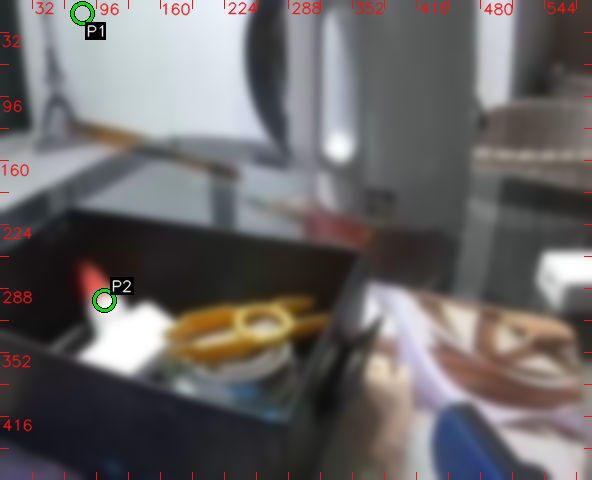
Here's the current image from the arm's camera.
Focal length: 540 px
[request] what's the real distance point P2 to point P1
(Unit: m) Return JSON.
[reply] {"result_m": 2.064}
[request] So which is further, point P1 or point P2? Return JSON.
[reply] {"result": "point P1"}
